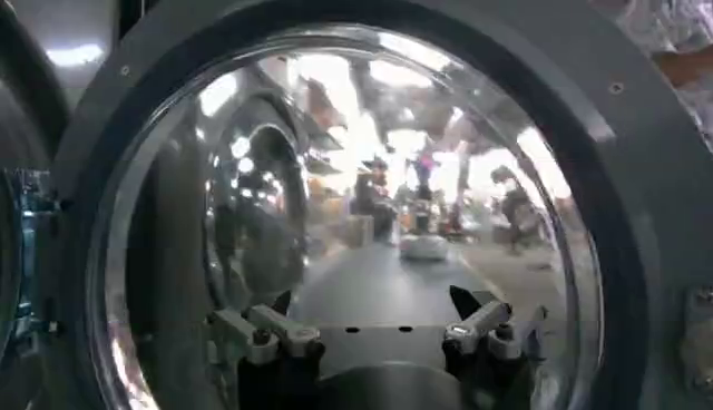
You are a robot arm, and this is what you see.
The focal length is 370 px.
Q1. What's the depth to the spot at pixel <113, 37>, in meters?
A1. 0.407 m.

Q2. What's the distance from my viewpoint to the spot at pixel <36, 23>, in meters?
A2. 0.328 m.

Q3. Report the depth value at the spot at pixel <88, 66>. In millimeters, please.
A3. 377 mm.

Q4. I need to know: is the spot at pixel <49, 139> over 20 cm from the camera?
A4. Yes.

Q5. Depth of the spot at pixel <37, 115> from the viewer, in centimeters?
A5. 34.0 cm.

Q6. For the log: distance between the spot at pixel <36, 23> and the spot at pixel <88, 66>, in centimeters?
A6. 5.3 cm.

